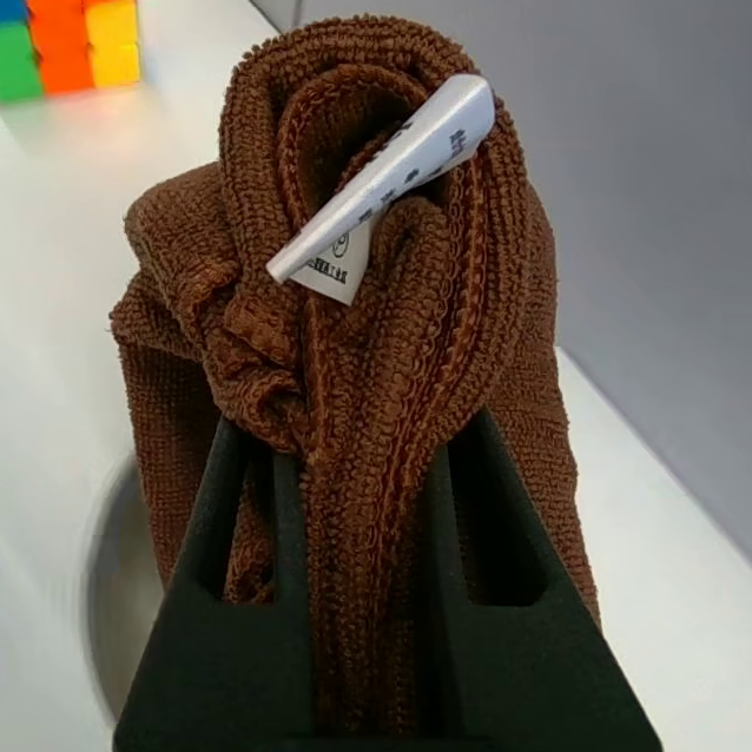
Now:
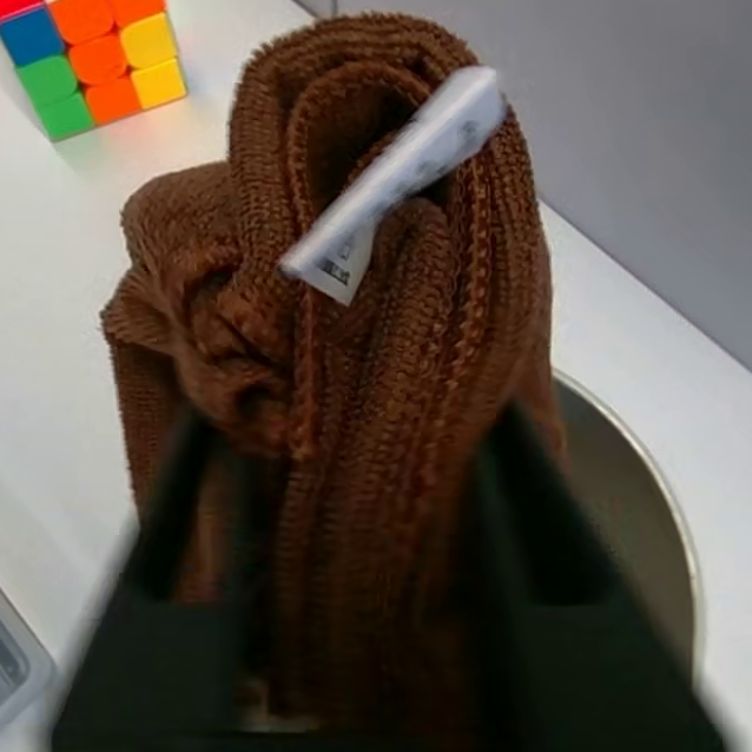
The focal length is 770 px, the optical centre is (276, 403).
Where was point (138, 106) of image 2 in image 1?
[91, 84]
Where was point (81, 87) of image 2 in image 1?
[37, 57]
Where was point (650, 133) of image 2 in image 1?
[577, 203]
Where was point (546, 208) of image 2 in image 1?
hidden
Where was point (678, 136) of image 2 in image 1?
[602, 210]
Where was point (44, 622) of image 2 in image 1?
out of view
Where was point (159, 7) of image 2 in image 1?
out of view
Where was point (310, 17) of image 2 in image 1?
[269, 22]
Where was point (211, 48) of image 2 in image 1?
[168, 36]
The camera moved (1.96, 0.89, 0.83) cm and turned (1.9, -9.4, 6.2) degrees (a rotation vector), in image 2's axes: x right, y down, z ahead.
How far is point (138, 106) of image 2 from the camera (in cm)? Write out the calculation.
Same point in image 1: (91, 84)
Lens distortion: small
Without the rotation = (91, 84) rotated by (-1.9, 9.4, -6.2) degrees = (192, 136)
Shift in x = 192 − 138 = 54 px
Pixels from centre = 192 − 276 = -84 px
Depth = (focal length × move right − pixels from centre × move ahead) ÷ shift = (770 × 1.96 − (-84) × 0.83) ÷ 54 = (1509.2 − (-69.72)) ÷ 54 = 1578.92 ÷ 54 = 29.2 cm
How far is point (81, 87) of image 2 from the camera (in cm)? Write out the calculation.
Same point in image 1: (37, 57)
Lens distortion: small
Without the rotation = (37, 57) rotated by (-1.9, 9.4, -6.2) degrees = (140, 120)
Shift in x = 140 − 81 = 59 px
Pixels from centre = 140 − 276 = -136 px
Depth = (focal length × move right − pixels from centre × move ahead) ÷ shift = (770 × 1.96 − (-136) × 0.83) ÷ 59 = (1509.2 − (-112.88)) ÷ 59 = 1622.08 ÷ 59 = 27.5 cm
